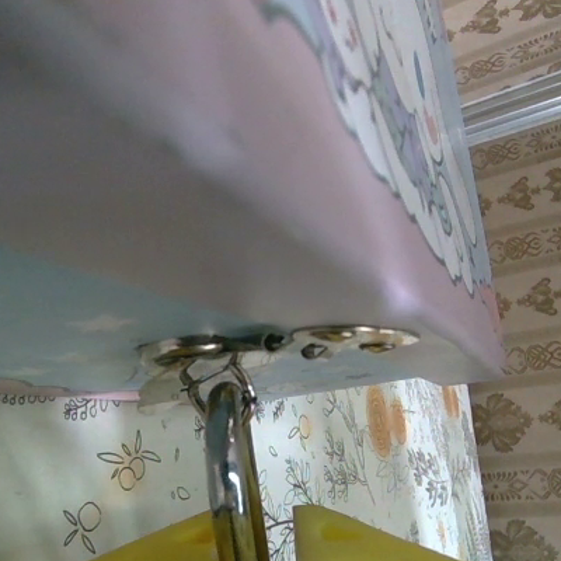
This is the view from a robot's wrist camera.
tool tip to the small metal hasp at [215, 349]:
4 cm
